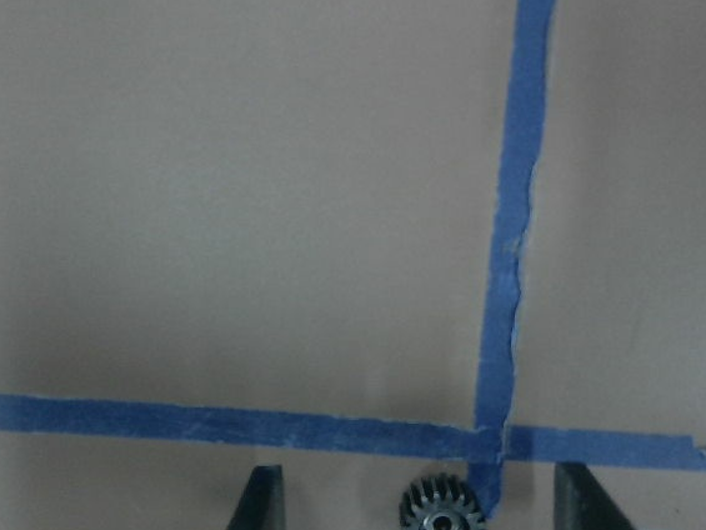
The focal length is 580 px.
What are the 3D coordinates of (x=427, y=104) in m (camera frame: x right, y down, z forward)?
(0.018, -0.039, 0.143)

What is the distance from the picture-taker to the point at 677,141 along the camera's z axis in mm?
142

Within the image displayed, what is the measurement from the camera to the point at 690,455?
0.15m

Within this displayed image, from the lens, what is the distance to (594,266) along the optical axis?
146 mm

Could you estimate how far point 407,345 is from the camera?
15.0 centimetres

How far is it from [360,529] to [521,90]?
12.2 cm

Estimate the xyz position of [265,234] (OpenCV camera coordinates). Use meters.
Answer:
(-0.022, -0.008, 0.148)

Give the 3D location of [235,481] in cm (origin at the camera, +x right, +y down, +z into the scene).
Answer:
(-3.2, 5.8, 15.6)

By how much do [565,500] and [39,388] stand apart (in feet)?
0.45

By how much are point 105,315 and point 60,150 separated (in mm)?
43

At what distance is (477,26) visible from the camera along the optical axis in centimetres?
14.0

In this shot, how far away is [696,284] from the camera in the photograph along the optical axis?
0.15 m

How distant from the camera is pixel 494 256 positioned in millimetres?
147

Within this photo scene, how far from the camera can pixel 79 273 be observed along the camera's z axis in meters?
0.15

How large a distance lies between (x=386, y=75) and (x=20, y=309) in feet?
0.36

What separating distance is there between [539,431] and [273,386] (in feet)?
0.23

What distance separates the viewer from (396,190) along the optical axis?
0.14 meters

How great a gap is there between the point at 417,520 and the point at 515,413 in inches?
1.48
